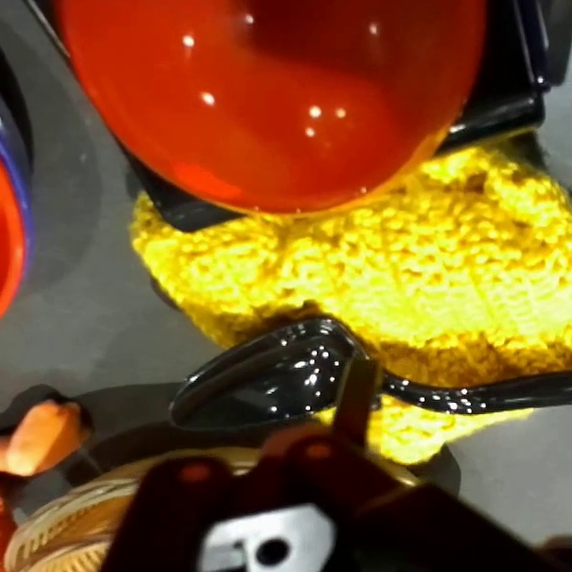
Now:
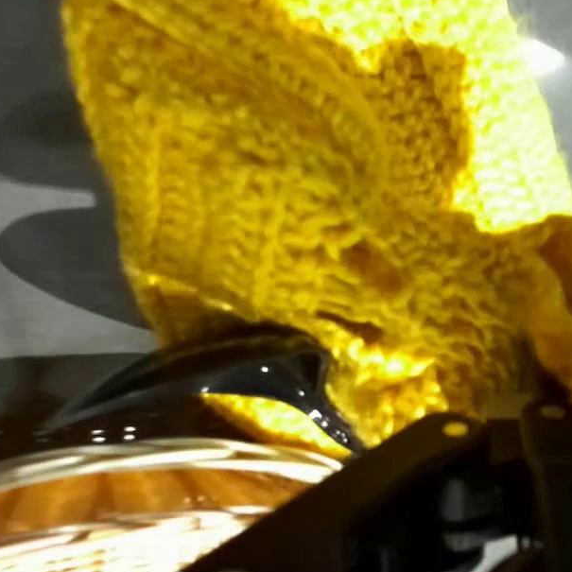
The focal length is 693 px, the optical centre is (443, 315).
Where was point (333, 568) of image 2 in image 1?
on the gripper
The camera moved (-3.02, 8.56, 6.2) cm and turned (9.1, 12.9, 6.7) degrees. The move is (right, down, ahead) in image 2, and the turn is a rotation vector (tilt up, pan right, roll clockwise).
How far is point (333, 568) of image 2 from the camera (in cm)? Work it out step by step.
Same point in image 1: it moves with the camera, so can't triangulate
Estimated depth ≈ 8.8 cm
